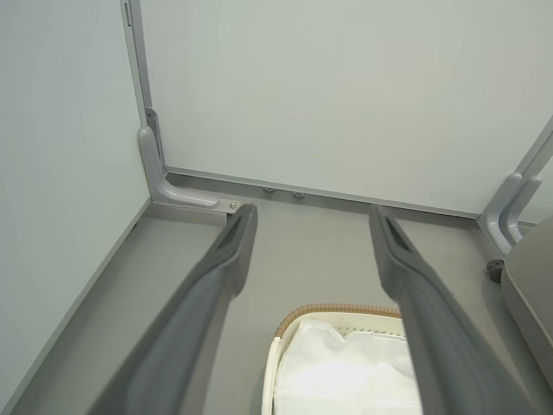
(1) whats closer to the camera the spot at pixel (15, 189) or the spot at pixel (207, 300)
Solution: spot at pixel (207, 300)
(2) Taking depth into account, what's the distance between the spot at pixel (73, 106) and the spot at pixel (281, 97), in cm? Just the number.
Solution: 39.4
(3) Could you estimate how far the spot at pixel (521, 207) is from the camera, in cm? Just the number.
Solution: 74.5
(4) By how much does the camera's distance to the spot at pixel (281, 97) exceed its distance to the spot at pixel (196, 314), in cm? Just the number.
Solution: 56.9
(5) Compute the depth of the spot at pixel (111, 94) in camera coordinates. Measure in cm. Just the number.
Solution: 47.5
